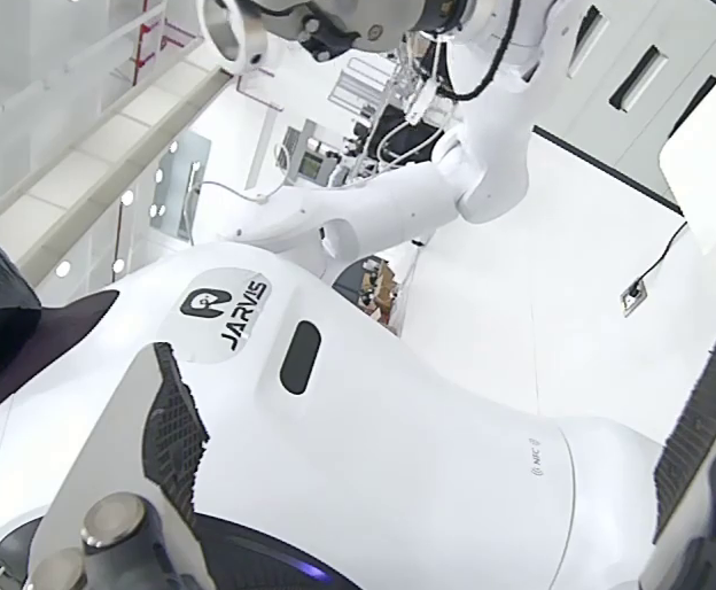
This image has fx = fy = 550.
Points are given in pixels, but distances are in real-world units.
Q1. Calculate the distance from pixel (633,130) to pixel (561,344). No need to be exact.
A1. approximately 5 feet

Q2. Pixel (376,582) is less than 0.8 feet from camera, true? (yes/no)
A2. no

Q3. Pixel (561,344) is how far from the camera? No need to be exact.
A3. approximately 8 feet

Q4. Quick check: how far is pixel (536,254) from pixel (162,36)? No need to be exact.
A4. approximately 13 feet

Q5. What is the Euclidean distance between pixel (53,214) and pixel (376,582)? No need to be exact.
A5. approximately 15 feet

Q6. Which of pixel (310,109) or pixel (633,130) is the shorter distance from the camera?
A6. pixel (633,130)

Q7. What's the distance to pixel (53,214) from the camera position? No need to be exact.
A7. approximately 14 feet

